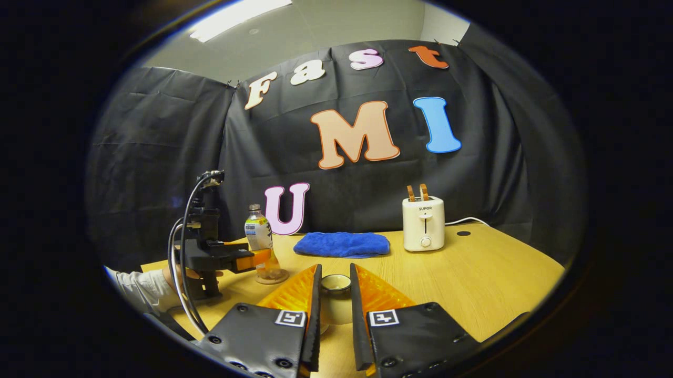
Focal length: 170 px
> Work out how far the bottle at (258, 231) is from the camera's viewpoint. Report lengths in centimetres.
It's about 32.8 centimetres away.
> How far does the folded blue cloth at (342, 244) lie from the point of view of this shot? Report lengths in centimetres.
I'd say 54.2 centimetres.
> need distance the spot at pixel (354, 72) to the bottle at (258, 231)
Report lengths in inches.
Roughly 38.8 inches in a straight line.
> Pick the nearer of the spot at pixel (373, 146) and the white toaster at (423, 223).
the white toaster at (423, 223)
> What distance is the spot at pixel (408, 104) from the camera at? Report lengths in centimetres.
63.3 centimetres from the camera.
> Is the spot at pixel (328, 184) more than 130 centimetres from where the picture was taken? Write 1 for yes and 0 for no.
0
